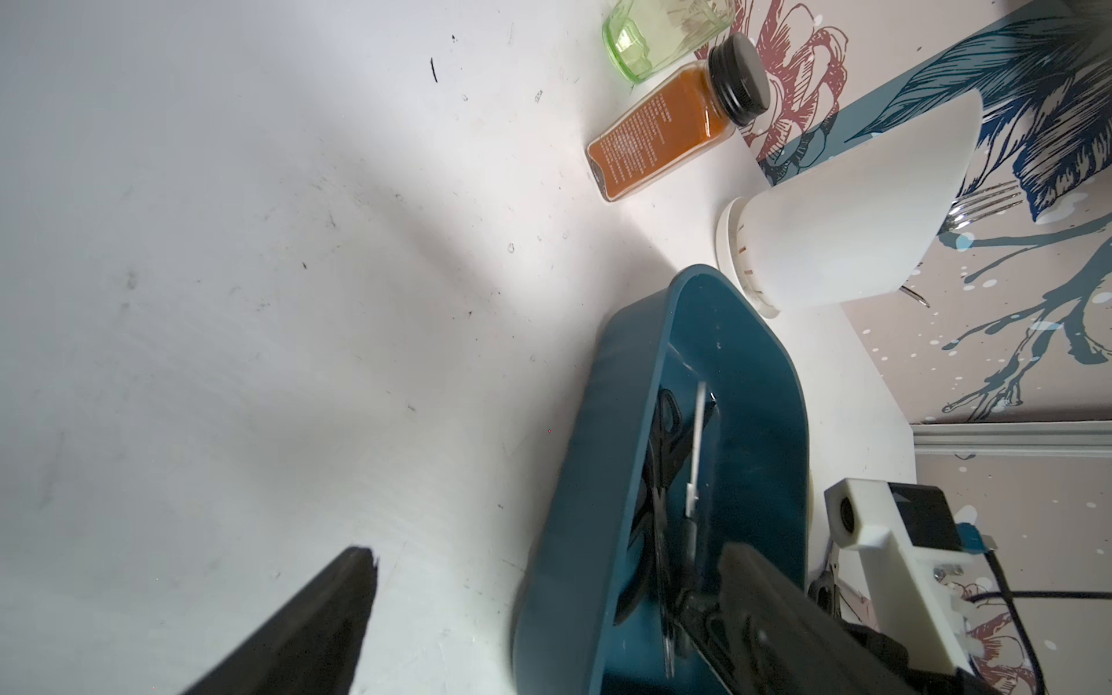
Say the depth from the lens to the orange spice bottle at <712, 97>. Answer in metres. 0.214
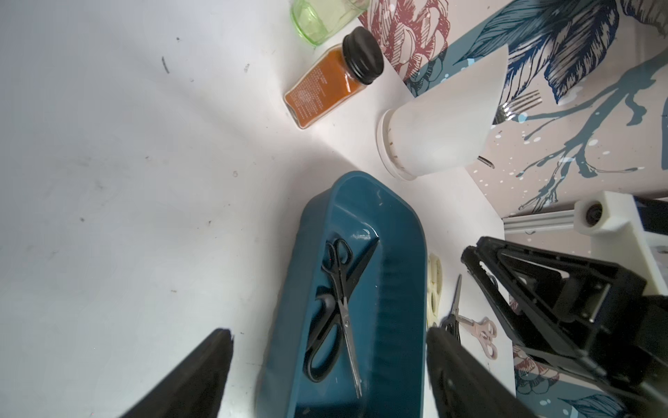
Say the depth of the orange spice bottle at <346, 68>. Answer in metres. 0.210
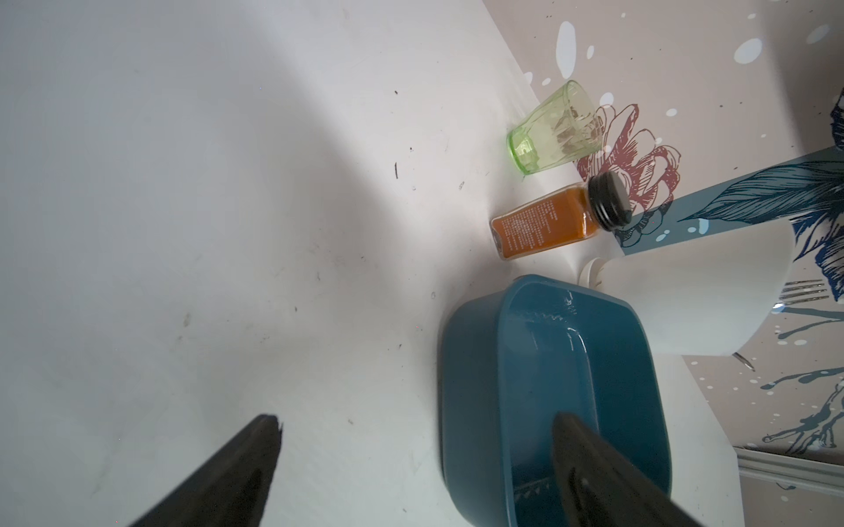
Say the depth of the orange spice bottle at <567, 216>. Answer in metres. 0.239
